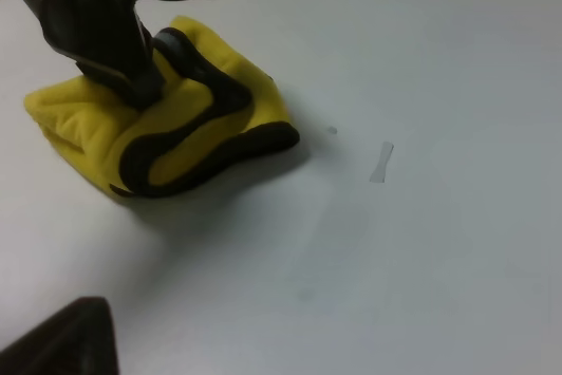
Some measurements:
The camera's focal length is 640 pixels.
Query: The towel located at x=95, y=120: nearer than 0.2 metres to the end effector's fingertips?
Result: no
